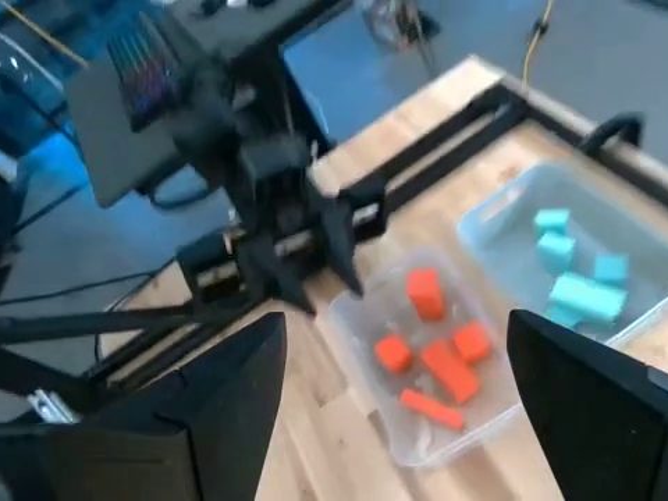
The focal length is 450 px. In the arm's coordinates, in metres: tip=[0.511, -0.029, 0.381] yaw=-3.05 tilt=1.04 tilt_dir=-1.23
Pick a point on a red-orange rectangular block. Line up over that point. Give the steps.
Red-orange rectangular block: at (441, 361)
Where the gripper would land: below the picture
Offset right in the picture ≈ -0.063 m
Offset up in the picture ≈ 0.137 m
Picture right, in the arm's axes = (cos(yaw), sin(yaw)) = (cos(-3.05), sin(-3.05)) = (-0.996, -0.091)
Picture up, in the arm's axes = (-sin(yaw), cos(yaw)) = (0.091, -0.996)
Move = offset right × picture right + offset up × picture up = -0.063 × (-0.996, -0.091) + 0.137 × (0.091, -0.996) = (0.075, -0.131) m
New position = tip + move = (0.511, -0.029) + (0.075, -0.131) = (0.586, -0.160) m
Length of the move = √(0.075² + (-0.131)²) = 0.151 m
Already lined up (within 0.02 m)? 0.151 ≥ 0.02, so no
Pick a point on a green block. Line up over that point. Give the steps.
Green block: at (553, 217)
Where the gripper would land: below the picture
Offset right in the picture ≈ 0.079 m
Offset up in the picture ≈ 0.267 m
Picture right, in the arm's axes = (cos(yaw), sin(yaw)) = (cos(-3.05), sin(-3.05)) = (-0.996, -0.091)
Picture up, in the arm's axes = (-sin(yaw), cos(yaw)) = (0.091, -0.996)
Move = offset right × picture right + offset up × picture up = 0.079 × (-0.996, -0.091) + 0.267 × (0.091, -0.996) = (-0.054, -0.273) m
New position = tip + move = (0.511, -0.029) + (-0.054, -0.273) = (0.457, -0.302) m
Length of the move = √((-0.054)² + (-0.273)²) = 0.278 m
Already lined up (within 0.02 m)? 0.278 ≥ 0.02, so no
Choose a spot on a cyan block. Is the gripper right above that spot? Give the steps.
Cyan block: at (583, 297)
Where the gripper would land: below the picture
Offset right in the picture ≈ 0.086 m
Offset up in the picture ≈ 0.178 m
Picture right, in the arm's axes = (cos(yaw), sin(yaw)) = (cos(-3.05), sin(-3.05)) = (-0.996, -0.091)
Picture up, in the arm's axes = (-sin(yaw), cos(yaw)) = (0.091, -0.996)
Move = offset right × picture right + offset up × picture up = 0.086 × (-0.996, -0.091) + 0.178 × (0.091, -0.996) = (-0.069, -0.185) m
New position = tip + move = (0.511, -0.029) + (-0.069, -0.185) = (0.442, -0.214) m
Length of the move = √((-0.069)² + (-0.185)²) = 0.197 m
Lined up (within 0.02 m)? 0.197 ≥ 0.02, so no
